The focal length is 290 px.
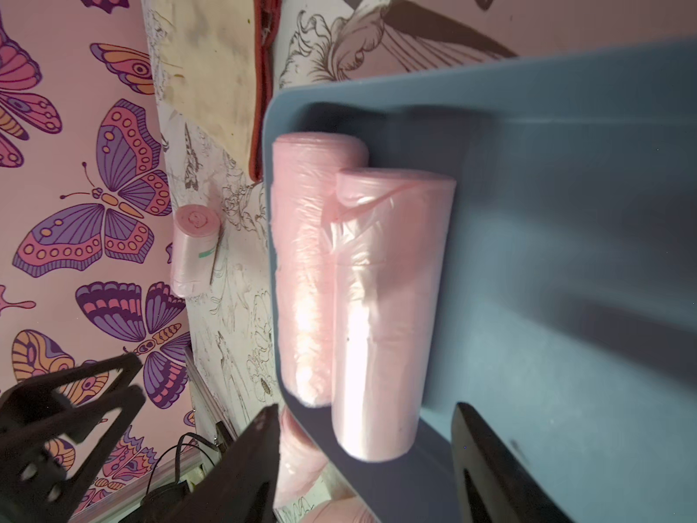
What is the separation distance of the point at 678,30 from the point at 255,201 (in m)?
0.27

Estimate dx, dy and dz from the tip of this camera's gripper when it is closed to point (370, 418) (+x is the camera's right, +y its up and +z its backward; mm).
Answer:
(4, -17, -38)

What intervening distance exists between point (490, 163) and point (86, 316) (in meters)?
0.71

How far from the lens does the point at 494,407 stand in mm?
130

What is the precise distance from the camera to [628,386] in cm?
9.1

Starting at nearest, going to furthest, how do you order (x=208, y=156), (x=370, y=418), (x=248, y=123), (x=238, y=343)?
(x=370, y=418), (x=248, y=123), (x=208, y=156), (x=238, y=343)

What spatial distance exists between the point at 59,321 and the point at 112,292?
0.268 feet

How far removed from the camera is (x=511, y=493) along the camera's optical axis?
0.06m

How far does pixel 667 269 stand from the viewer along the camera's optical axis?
0.08 meters

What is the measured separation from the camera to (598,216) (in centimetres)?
8.8

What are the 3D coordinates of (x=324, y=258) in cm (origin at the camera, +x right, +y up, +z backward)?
(-1.1, 0.2, -14.0)

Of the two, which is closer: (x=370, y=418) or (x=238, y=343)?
(x=370, y=418)

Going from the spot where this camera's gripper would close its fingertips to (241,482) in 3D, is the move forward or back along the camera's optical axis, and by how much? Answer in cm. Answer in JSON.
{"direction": "back", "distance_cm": 2.5}

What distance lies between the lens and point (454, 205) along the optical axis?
125mm

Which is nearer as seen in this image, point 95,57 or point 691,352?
point 691,352

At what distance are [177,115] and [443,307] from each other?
1.414ft

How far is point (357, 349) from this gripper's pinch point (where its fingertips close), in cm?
3.4

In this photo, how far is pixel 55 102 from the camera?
1.501ft

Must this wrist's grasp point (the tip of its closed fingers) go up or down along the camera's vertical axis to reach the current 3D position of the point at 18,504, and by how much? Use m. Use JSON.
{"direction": "down", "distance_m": 0.074}

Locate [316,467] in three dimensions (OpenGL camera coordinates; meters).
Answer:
(-0.022, -0.138, -0.216)

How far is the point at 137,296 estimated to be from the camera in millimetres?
607

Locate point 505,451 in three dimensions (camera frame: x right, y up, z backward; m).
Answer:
(0.040, -0.044, -0.072)

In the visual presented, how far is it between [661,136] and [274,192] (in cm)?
14.5

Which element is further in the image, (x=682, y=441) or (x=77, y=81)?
(x=77, y=81)

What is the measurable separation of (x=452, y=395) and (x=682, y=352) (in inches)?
3.49

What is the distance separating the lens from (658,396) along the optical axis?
8.6 cm

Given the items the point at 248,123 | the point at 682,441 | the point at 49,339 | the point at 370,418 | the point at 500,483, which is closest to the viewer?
the point at 500,483
